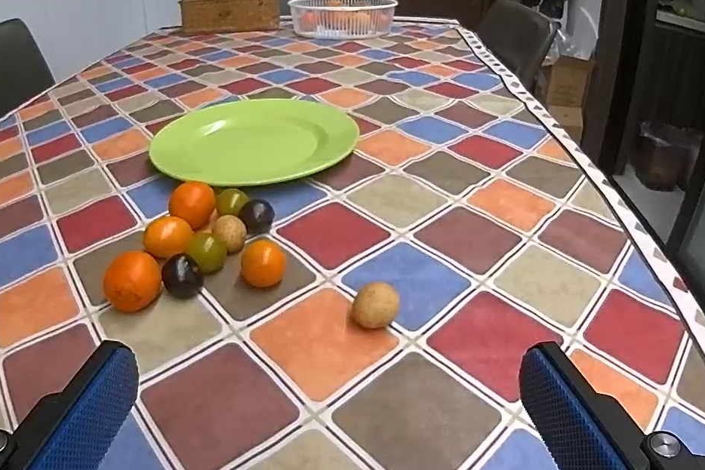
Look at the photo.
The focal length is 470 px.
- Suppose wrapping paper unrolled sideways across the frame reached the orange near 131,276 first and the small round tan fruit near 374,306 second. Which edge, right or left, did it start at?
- left
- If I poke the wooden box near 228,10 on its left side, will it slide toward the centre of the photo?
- yes
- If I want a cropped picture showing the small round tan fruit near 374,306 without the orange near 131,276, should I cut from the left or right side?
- left
